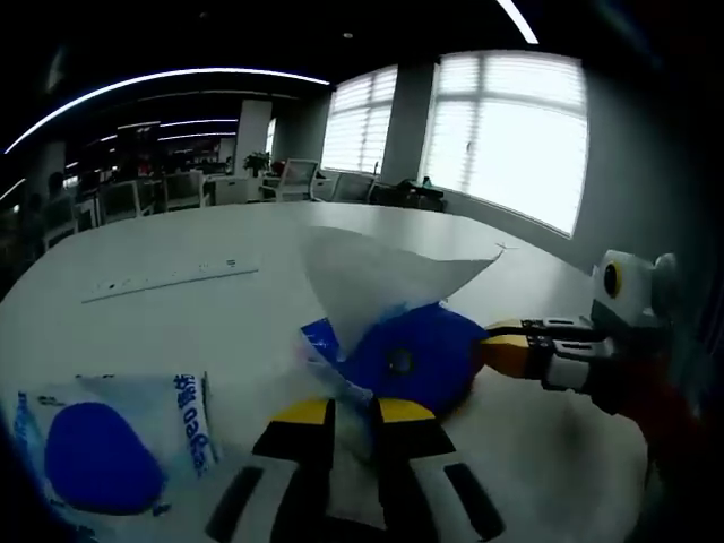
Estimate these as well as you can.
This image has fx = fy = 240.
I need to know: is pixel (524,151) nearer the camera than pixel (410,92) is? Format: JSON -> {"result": true}
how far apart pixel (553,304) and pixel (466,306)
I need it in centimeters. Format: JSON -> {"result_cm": 27}
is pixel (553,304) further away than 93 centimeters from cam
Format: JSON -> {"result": false}
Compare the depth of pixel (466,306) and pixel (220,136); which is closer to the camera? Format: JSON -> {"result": "pixel (466,306)"}
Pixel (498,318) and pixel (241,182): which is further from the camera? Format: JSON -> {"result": "pixel (241,182)"}
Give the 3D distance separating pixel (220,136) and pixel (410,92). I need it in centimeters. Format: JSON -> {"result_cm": 428}
